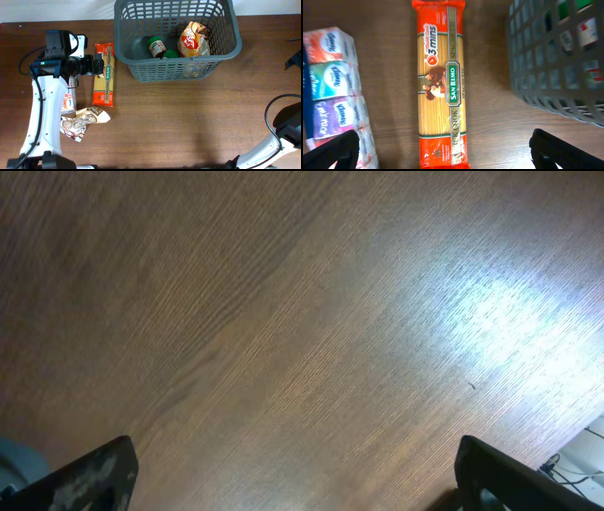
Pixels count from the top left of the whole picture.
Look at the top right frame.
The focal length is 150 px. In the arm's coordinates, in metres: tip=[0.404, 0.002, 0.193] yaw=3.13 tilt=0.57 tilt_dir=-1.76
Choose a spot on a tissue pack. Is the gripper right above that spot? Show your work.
Tissue pack: pixel (331, 84)
Spot straight below the gripper: (441, 114)
Error right in the image ~ -0.164 m
Error up in the image ~ 0.044 m
Image right, in the arm's axes = (cos(yaw), sin(yaw)) = (cos(3.13), sin(3.13)) = (-1.000, 0.012)
Image up, in the arm's axes = (-sin(yaw), cos(yaw)) = (-0.012, -1.000)
Move = error right * image right + error up * image up = -0.164 * (-1.000, 0.012) + 0.044 * (-0.012, -1.000) = (0.163, -0.046) m
New position = tip + move = (0.404, 0.002) + (0.163, -0.046) = (0.567, -0.044) m
Distance to move = sqrt(0.163**2 + (-0.046)**2) = 0.169 m
Lined up (within 0.02 m)? 0.169 >= 0.02, so no
